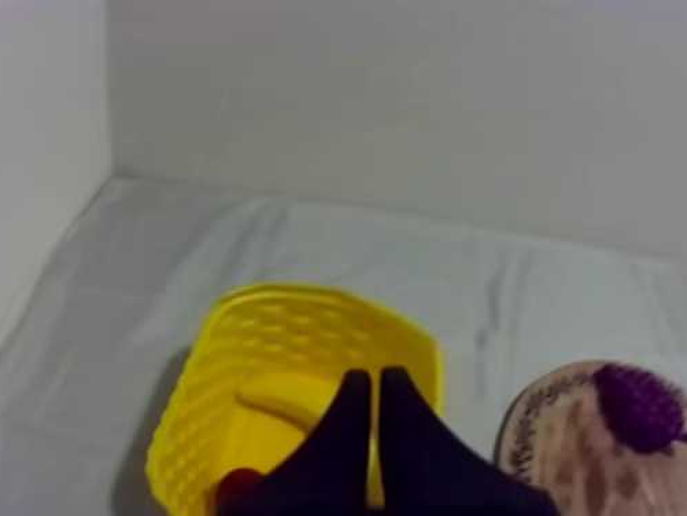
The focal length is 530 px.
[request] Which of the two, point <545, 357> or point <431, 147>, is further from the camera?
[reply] point <431, 147>
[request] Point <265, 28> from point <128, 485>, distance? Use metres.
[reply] 0.527
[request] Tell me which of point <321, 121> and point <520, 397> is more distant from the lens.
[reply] point <321, 121>
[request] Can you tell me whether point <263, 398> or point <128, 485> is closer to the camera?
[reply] point <128, 485>
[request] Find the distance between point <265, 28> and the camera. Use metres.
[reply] 0.605
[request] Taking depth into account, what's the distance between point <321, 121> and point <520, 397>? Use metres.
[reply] 0.416
